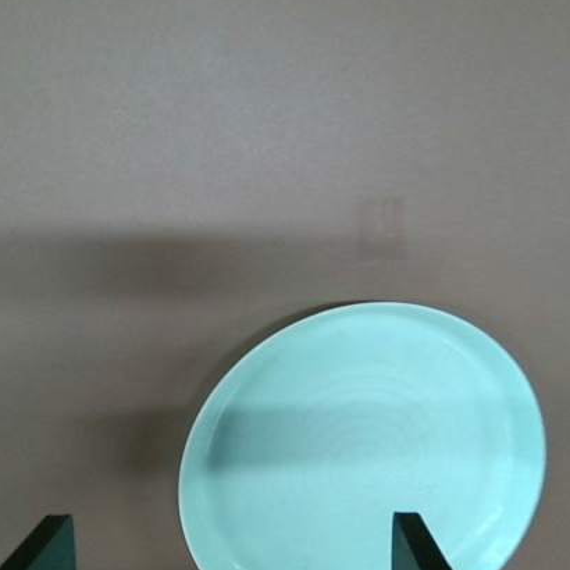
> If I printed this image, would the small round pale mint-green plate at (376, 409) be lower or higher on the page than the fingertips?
In the image, the small round pale mint-green plate at (376, 409) appears higher than the fingertips.
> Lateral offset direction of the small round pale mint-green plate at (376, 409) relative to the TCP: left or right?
Measured against the claw, the small round pale mint-green plate lies right.
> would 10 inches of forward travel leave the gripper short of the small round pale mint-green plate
no
